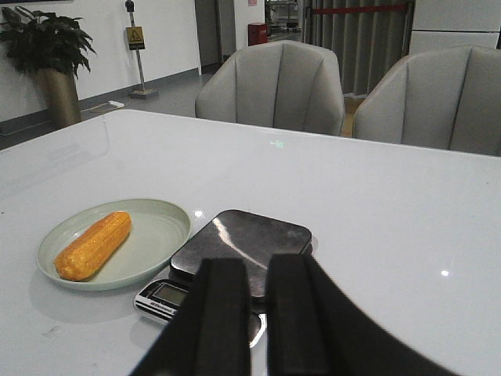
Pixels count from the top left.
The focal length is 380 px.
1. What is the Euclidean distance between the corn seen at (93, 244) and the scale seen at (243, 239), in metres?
I get 0.184 metres.
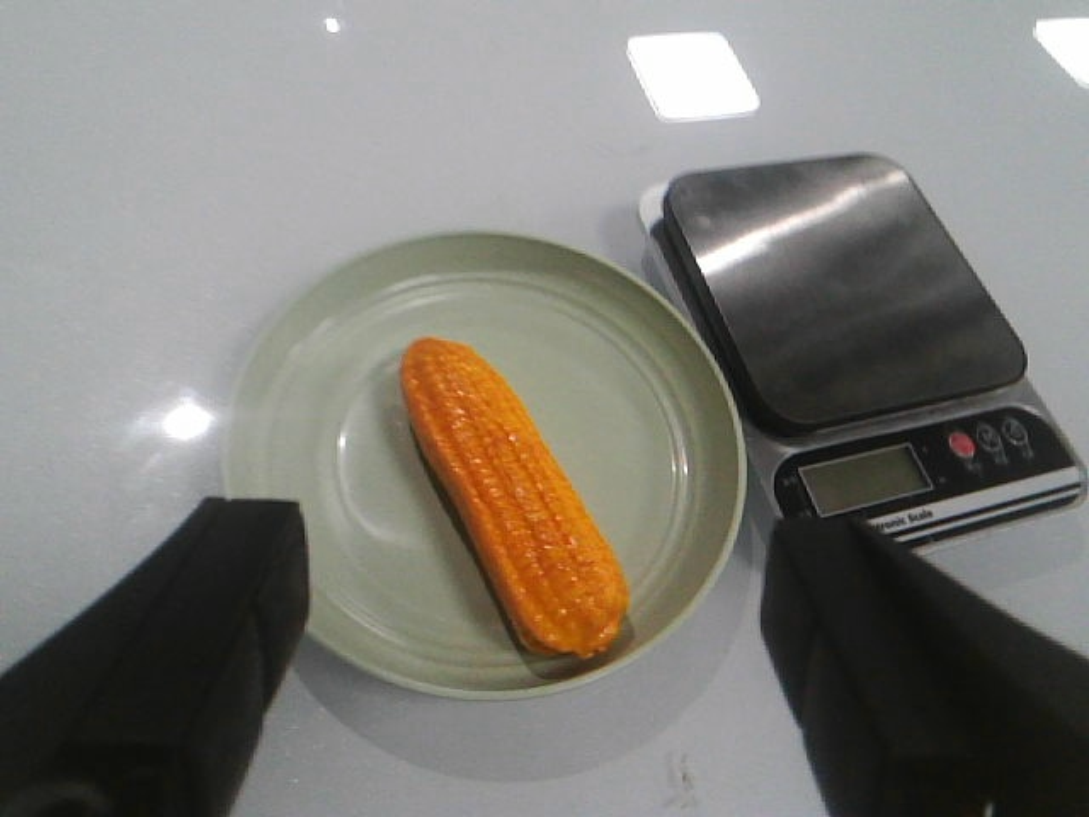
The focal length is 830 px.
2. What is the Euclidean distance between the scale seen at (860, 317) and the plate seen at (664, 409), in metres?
I get 0.096 metres.
